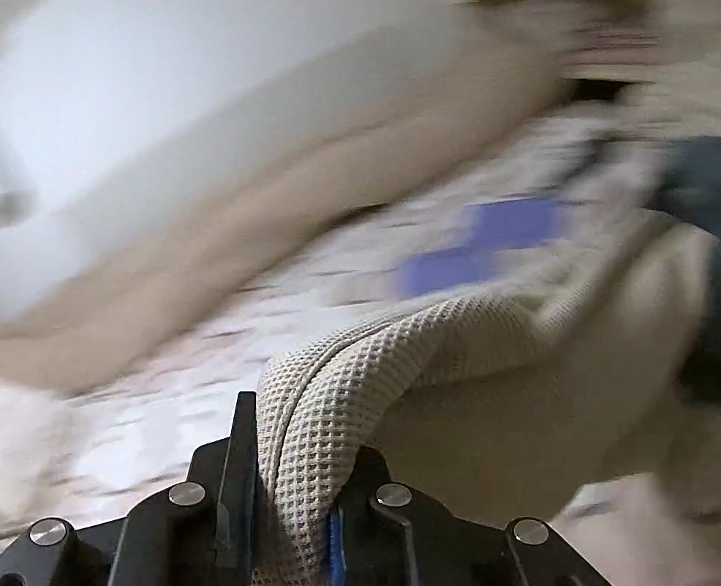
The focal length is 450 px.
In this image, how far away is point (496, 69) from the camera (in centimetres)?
104.9

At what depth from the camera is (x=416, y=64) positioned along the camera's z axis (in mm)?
1259

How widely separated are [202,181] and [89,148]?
0.35 m

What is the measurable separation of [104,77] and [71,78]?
0.328 feet

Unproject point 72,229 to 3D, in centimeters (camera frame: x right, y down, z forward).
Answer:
(-84.3, -19.2, 112.8)

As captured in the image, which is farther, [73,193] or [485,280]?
[73,193]

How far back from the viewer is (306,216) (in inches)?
40.55

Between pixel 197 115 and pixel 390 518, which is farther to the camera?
pixel 197 115

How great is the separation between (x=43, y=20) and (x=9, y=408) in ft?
3.44

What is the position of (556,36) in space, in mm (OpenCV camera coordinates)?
(571, -692, 1020)

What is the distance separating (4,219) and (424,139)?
4.048ft

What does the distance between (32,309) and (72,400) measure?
0.42 m

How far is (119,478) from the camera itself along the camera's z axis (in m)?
0.68

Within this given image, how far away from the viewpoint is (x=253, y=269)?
3.464 ft

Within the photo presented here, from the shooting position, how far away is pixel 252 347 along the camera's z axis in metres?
0.87

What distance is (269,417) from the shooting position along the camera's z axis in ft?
0.31

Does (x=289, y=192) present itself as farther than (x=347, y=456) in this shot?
Yes

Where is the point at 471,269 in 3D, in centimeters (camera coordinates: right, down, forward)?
(17.3, -3.6, 68.5)

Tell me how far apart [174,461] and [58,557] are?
0.71 m

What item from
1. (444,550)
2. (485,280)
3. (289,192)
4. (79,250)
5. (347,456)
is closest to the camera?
(444,550)

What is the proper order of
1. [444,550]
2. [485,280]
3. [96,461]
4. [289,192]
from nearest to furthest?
[444,550], [485,280], [96,461], [289,192]

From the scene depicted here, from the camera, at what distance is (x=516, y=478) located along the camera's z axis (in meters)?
0.14

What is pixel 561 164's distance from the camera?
83.5cm
